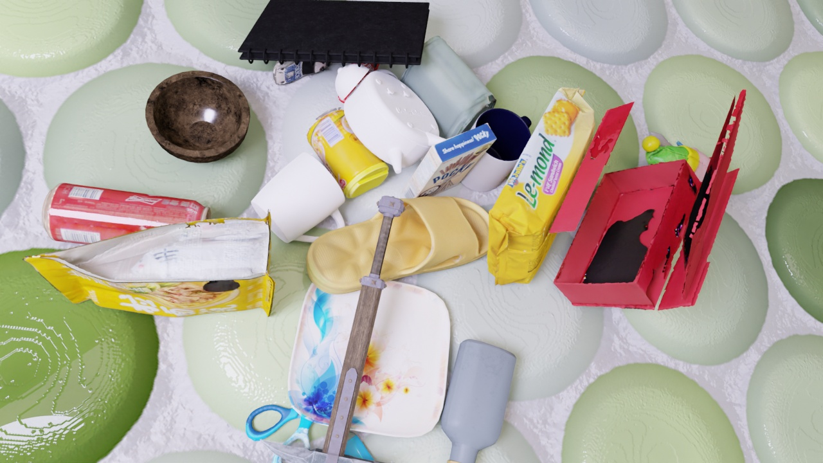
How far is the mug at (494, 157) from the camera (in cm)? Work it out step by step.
Edge pixels: (508, 110), (478, 192)
Real span ≈ 12.0 cm
Apparent span = √((508 - 478)² + (192 - 110)²) = 87 px
Focal length ≈ 590 px
Distance from the camera = focal length · real span / apparent span = 590 · 12.0 / 87 = 81.4 cm
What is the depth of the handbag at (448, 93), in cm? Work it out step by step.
Edge pixels: (424, 43), (483, 112)
Real span ≈ 12.6 cm
Apparent span = √((483 - 424)² + (112 - 43)²) = 91 px
Distance from the camera = focal length · real span / apparent span = 590 · 12.6 / 91 = 81.7 cm
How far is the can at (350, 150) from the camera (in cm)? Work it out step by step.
Edge pixels: (321, 115), (372, 189)
Real span ≈ 11.7 cm
Apparent span = √((372 - 321)² + (189 - 115)²) = 90 px
Distance from the camera = focal length · real span / apparent span = 590 · 11.7 / 90 = 76.7 cm
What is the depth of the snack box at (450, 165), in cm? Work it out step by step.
Edge pixels: (410, 181), (496, 138)
Real span ≈ 12.3 cm
Apparent span = √((496 - 410)² + (181 - 138)²) = 96 px
Distance from the camera = focal length · real span / apparent span = 590 · 12.3 / 96 = 75.6 cm
